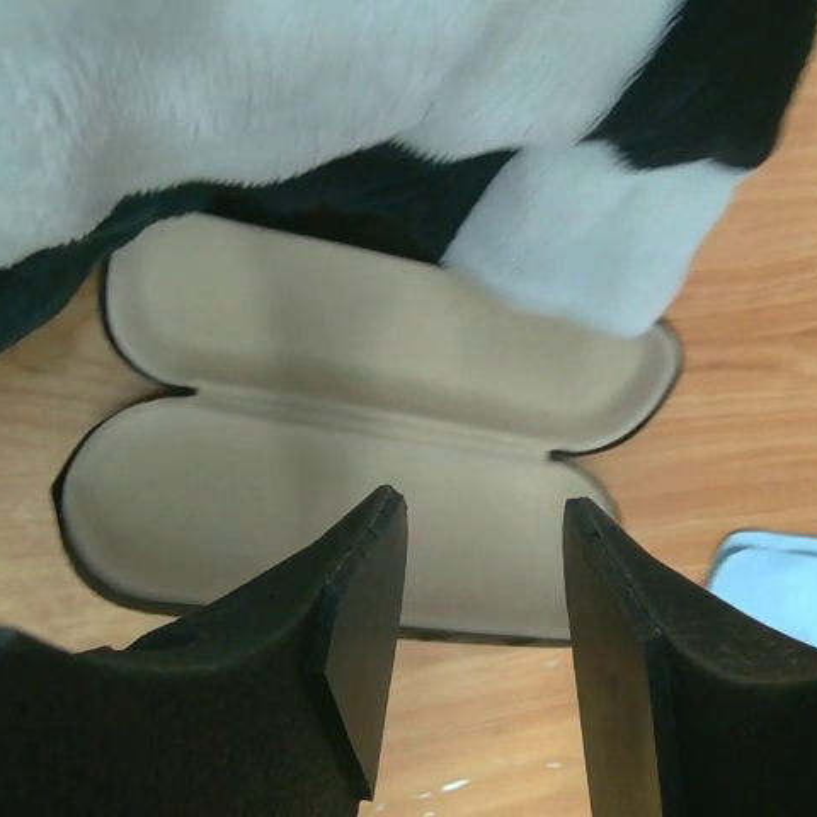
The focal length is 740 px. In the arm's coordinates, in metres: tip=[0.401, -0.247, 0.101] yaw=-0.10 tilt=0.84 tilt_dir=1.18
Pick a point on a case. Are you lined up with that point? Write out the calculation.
Case: pixel (358, 378)
Going straight down, the gripper lands at: (397, 450)
Offset right in the image ~ -0.013 m
Offset up in the image ~ 0.023 m
Image right, in the arm's axes = (cos(yaw), sin(yaw)) = (cos(-0.10), sin(-0.10)) = (0.995, -0.100)
Image up, in the arm's axes = (-sin(yaw), cos(yaw)) = (0.100, 0.995)
Move = offset right * image right + offset up * image up = -0.013 * (0.995, -0.100) + 0.023 * (0.100, 0.995) = (-0.011, 0.024) m
Target = tip + move = (0.401, -0.247) + (-0.011, 0.024) = (0.390, -0.223) m
Length of the move = sqrt((-0.011)**2 + 0.024**2) = 0.026 m
Lined up (within 0.02 m)? 0.026 >= 0.02, so no
